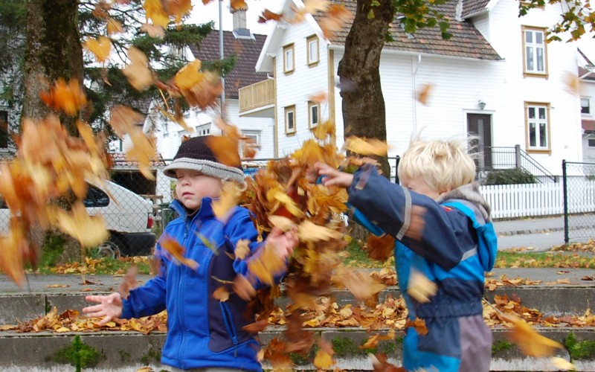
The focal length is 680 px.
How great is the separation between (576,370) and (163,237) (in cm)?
361

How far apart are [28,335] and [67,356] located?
34 cm

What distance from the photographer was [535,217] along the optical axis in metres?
23.1

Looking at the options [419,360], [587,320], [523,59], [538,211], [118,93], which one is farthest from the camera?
[523,59]

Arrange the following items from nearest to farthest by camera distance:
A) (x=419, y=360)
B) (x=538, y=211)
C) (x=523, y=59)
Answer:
(x=419, y=360) < (x=538, y=211) < (x=523, y=59)

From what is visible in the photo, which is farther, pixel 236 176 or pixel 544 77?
pixel 544 77

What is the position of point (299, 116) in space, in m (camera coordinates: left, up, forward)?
(-0.08, 2.86, 27.91)

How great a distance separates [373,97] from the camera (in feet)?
32.1

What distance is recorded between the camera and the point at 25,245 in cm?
257

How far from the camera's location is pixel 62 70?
8.66m

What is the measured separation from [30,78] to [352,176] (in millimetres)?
7544

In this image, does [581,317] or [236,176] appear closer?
[236,176]

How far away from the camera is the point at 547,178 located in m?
27.3

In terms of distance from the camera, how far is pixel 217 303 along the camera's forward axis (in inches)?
107

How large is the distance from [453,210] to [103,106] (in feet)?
55.5

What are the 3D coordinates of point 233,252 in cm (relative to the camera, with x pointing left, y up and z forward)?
(26, -27, 275)

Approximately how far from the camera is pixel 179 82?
266 cm

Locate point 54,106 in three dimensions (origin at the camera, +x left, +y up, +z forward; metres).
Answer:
(1.04, 0.34, 2.90)

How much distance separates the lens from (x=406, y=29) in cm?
1127

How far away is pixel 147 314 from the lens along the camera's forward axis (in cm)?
307

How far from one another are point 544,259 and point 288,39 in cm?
1965

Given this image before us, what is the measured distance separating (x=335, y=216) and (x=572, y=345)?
331 cm

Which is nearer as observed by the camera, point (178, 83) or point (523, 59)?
point (178, 83)
